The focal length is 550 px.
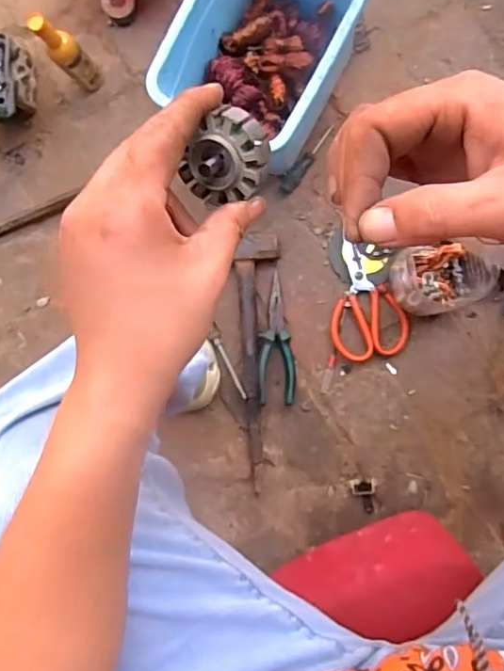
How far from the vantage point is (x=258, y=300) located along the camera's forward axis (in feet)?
2.58

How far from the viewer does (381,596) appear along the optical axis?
558mm

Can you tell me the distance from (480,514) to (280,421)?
0.31 m

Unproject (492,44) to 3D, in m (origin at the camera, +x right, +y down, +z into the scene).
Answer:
(0.333, -0.404, 0.724)

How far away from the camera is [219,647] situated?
1.262ft

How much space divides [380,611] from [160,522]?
11.46 inches

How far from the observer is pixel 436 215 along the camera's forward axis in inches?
7.72

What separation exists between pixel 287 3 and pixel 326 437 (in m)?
0.61

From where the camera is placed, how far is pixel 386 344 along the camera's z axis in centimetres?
75.6

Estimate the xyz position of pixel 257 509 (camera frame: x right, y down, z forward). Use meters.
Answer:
(0.010, 0.250, 0.798)

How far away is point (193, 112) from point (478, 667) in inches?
14.22

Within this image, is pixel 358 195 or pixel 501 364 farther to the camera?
pixel 501 364

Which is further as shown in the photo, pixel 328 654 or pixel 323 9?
pixel 323 9

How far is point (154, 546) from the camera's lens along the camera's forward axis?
364 mm

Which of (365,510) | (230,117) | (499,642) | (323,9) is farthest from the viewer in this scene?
(365,510)

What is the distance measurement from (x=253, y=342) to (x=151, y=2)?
0.52 meters

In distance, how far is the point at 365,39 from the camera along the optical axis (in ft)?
2.49

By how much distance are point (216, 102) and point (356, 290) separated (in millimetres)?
533

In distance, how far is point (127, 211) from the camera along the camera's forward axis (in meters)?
0.23

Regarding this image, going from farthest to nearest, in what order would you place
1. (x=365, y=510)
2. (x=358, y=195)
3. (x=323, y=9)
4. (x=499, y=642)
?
1. (x=365, y=510)
2. (x=323, y=9)
3. (x=499, y=642)
4. (x=358, y=195)

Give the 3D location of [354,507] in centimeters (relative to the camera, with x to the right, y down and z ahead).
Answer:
(14.7, 24.5, 77.8)

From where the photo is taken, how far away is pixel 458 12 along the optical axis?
73.6cm

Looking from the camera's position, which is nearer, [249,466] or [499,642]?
[499,642]
